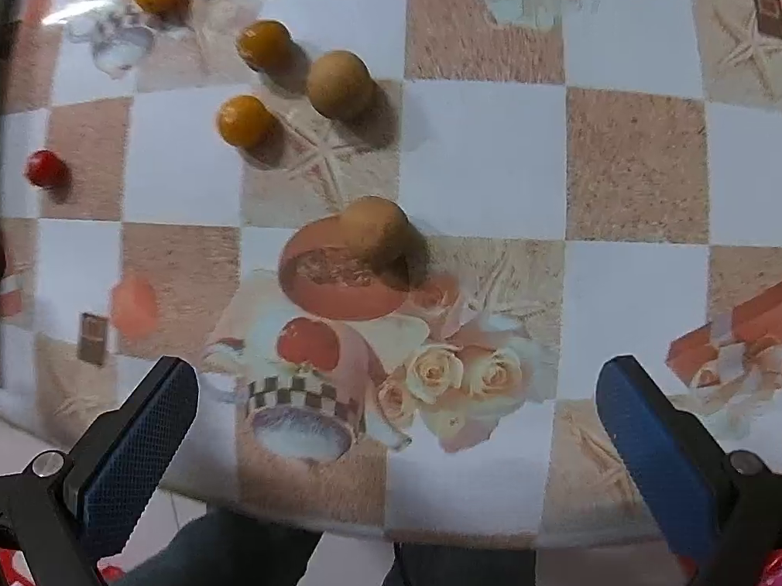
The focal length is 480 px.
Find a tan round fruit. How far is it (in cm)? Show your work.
Position in the image: (339, 83)
Edges: (311, 104), (366, 67)
Size in pixels = √((366 − 311)² + (104 − 67)²) = 66 px
Physical size ≈ 2.5 cm
Depth = focal length × physical size / size in pixels = 480 × 2.5 / 66 = 18.2 cm
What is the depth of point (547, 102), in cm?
18.1
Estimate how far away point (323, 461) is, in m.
0.181
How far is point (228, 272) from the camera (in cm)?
19.4
